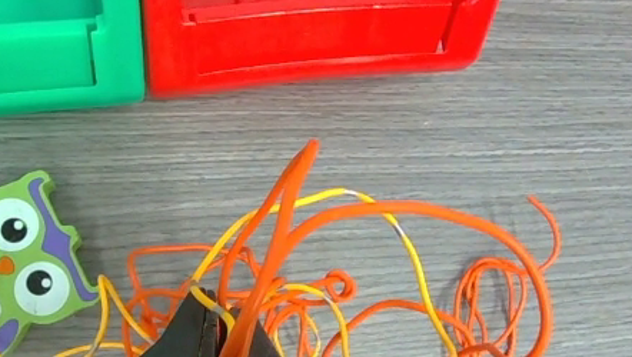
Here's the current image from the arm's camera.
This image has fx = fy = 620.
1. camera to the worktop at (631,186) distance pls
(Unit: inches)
Estimated at 11.3 inches.
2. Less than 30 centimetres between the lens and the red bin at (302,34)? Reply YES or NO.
YES
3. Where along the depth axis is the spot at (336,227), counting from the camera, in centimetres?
24.2 centimetres.
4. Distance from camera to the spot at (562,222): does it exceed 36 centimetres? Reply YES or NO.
NO
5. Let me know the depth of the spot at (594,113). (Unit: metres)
Approximately 0.289 metres.
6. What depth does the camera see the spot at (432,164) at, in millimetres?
260 millimetres, roughly.
